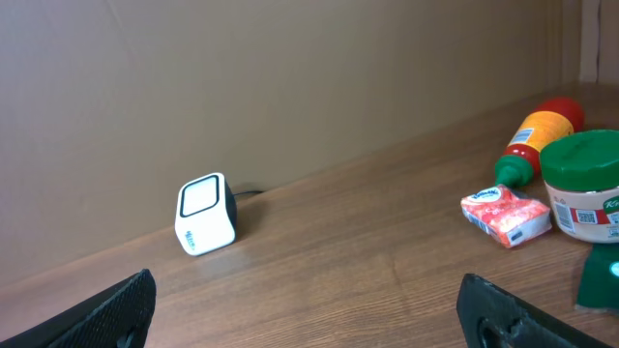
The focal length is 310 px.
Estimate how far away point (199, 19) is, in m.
0.517
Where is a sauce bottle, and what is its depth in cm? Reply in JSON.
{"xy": [555, 121], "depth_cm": 40.4}
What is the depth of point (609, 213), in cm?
26.3
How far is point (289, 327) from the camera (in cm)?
32.7
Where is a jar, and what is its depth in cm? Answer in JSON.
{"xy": [578, 159], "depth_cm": 26.8}
